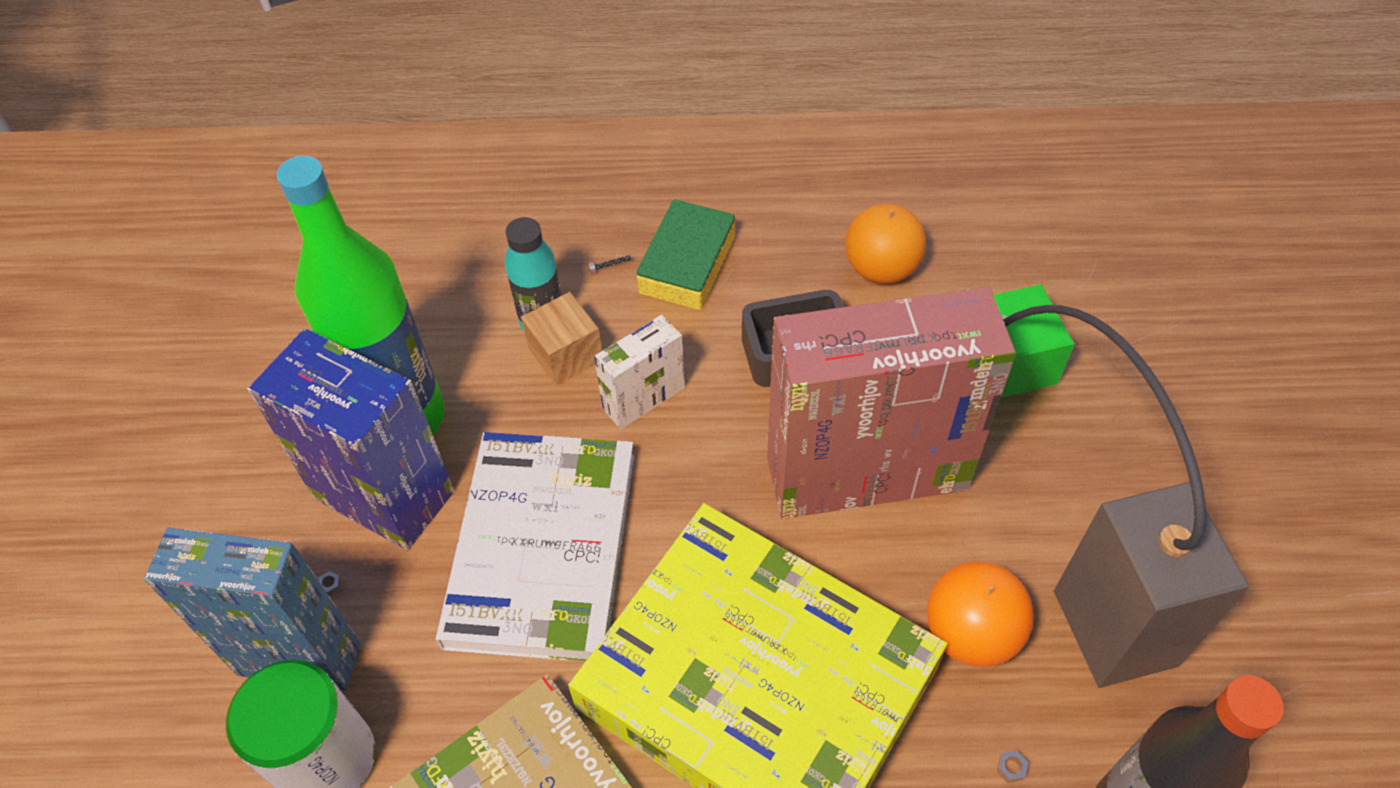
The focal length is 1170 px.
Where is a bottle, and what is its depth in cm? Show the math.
Location: (530, 267)
Edges: (519, 218), (540, 306)
Apparent size = sqrt((540 - 519)**2 + (306 - 218)**2) = 90 px
True size ~ 8.3 cm
Depth = focal length * true size / apparent size = 1170 * 8.3 / 90 = 107.9 cm
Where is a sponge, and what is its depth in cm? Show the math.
Location: (686, 254)
Edges: (653, 238), (719, 268)
Apparent size = sqrt((719 - 653)**2 + (268 - 238)**2) = 72 px
True size ~ 7.0 cm
Depth = focal length * true size / apparent size = 1170 * 7.0 / 72 = 113.8 cm
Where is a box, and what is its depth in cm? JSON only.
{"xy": [355, 436], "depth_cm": 83.1}
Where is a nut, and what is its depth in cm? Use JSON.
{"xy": [330, 577], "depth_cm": 94.9}
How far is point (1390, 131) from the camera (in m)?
1.214
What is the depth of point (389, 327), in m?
0.899
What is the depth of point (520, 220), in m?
1.002
